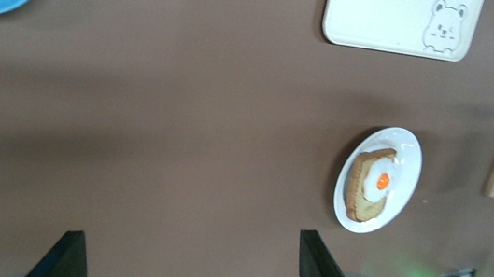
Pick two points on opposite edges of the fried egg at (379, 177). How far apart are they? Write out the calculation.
Physical span: about 8.6 cm
Edge pixels: (370, 200), (388, 158)
Apparent span = sqrt((388 - 370)^2 + (200 - 158)^2) = 46 px
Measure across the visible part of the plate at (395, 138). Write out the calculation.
Physical span: about 22.1 cm
Edge pixels: (346, 228), (410, 131)
Apparent span = sqrt((410 - 346)^2 + (228 - 131)^2) = 116 px
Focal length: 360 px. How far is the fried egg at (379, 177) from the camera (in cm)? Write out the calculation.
Depth = focal length * physical span / apparent span = 360 * 8.6 / 46 = 67.3 cm
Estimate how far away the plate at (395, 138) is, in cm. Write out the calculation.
Depth = focal length * physical span / apparent span = 360 * 22.1 / 116 = 68.6 cm
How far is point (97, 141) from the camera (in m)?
0.473
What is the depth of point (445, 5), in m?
0.672
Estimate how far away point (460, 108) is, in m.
0.795
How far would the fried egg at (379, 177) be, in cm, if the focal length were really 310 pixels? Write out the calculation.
Depth = focal length * physical span / apparent span = 310 * 8.6 / 46 = 58.0 cm
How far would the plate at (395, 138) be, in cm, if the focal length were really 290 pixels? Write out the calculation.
Depth = focal length * physical span / apparent span = 290 * 22.1 / 116 = 55.2 cm
